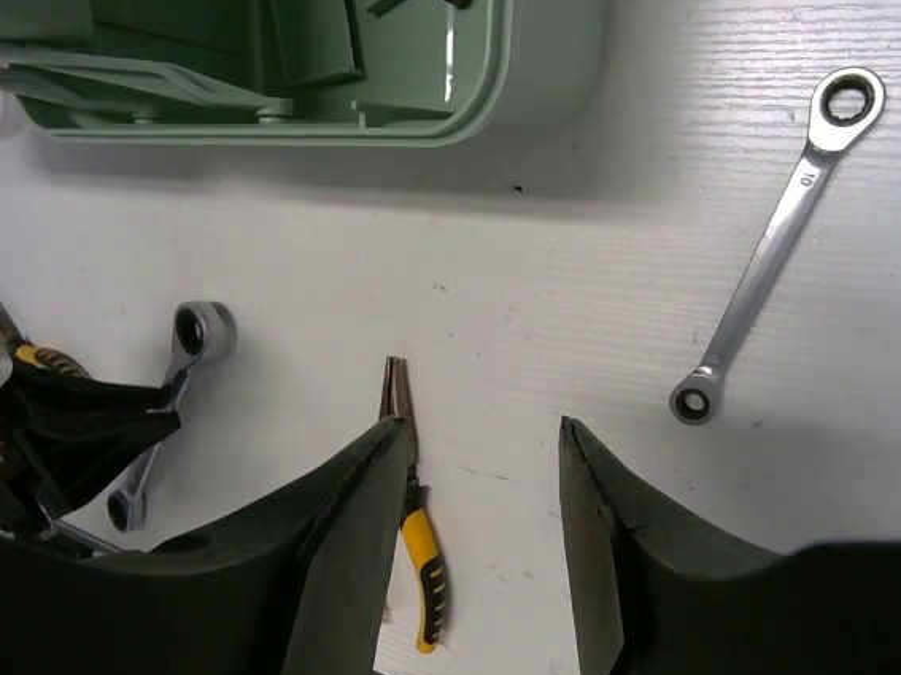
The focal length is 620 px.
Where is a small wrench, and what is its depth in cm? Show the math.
Location: (835, 134)
Endpoints: (675, 415), (864, 71)
Span in pixels = sqrt((864 - 675)**2 + (415 - 71)**2) = 393 px
Actual span ~ 13.7 cm
Distance from the camera = focal length * actual span / span in pixels = 620 * 13.7 / 393 = 21.6 cm
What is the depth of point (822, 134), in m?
0.21
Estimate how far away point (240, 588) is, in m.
0.06
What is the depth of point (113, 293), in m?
0.43
